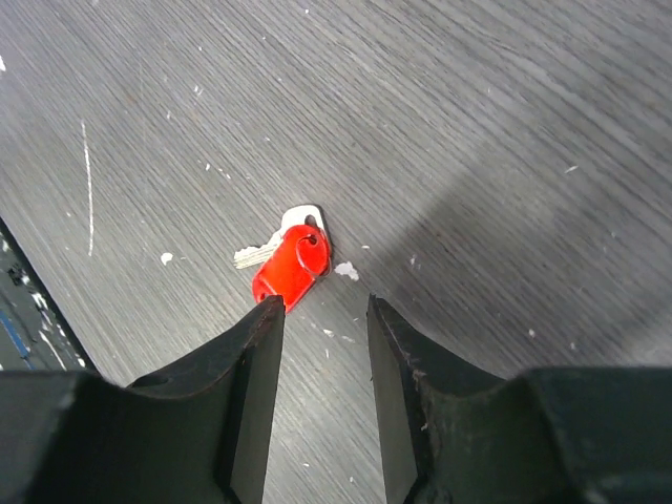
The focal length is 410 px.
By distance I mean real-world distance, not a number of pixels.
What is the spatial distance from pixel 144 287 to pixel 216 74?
0.399 ft

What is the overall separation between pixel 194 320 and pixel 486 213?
0.152 meters

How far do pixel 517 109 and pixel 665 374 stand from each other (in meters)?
0.105

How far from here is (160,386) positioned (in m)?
0.069

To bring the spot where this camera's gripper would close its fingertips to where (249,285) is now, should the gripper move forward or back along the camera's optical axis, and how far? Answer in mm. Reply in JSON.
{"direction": "forward", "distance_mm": 38}

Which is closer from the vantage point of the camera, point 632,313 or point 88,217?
point 632,313

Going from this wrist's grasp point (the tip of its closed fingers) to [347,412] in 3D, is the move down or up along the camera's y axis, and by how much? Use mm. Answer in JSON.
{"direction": "down", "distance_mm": 47}

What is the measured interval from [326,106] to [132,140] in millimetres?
117

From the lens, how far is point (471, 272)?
0.447ft

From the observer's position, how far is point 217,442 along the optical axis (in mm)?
65

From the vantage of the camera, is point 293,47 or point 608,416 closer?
point 608,416

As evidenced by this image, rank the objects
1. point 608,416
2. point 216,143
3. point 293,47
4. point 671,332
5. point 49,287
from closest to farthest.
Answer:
point 608,416 < point 671,332 < point 293,47 < point 216,143 < point 49,287

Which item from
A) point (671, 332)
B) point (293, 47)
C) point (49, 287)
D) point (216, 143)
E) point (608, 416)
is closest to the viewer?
point (608, 416)

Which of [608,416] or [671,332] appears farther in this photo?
[671,332]

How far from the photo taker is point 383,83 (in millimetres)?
140

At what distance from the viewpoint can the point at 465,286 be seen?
0.138m

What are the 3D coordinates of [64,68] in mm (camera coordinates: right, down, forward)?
(-151, -107, 232)

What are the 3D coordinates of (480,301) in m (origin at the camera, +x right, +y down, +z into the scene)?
(0.050, 0.015, 0.136)

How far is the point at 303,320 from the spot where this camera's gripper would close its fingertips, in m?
0.029

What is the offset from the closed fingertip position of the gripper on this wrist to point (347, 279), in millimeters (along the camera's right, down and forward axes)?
(9, -9, 12)

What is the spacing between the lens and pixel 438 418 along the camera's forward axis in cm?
5.3

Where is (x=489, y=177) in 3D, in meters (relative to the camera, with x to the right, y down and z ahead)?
(0.050, -0.025, 0.129)

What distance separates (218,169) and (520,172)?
12.5 cm

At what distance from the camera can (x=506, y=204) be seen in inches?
5.02

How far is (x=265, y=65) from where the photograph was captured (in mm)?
164

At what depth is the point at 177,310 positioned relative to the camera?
0.217 metres

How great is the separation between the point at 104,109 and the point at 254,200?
0.371 ft
